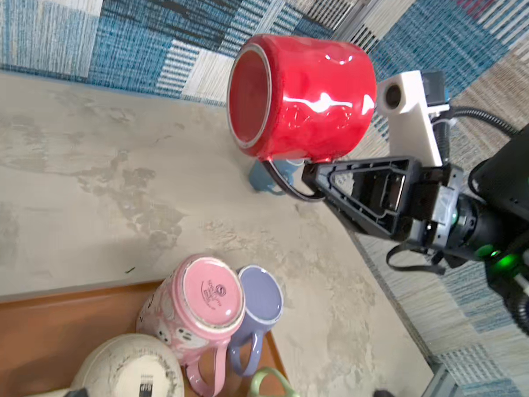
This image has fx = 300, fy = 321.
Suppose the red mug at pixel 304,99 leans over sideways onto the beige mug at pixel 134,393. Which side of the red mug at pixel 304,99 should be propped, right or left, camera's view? left
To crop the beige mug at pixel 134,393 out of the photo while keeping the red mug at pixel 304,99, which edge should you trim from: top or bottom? bottom
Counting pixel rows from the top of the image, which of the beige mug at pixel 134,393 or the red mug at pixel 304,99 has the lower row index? the red mug
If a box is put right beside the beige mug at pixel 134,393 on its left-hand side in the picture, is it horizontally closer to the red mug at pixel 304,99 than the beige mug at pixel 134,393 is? no
